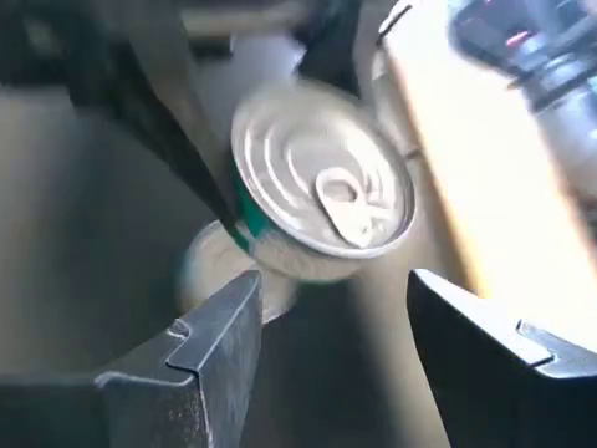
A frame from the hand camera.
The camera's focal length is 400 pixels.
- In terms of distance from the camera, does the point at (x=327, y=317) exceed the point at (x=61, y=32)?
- Yes.
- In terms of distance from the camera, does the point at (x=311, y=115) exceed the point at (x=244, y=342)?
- Yes.
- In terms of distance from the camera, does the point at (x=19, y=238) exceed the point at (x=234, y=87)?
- No.
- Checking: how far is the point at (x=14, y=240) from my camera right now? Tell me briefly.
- Roughly 26.2 centimetres from the viewpoint.
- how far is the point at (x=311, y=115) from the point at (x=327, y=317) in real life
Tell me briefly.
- Just about 24.2 centimetres.
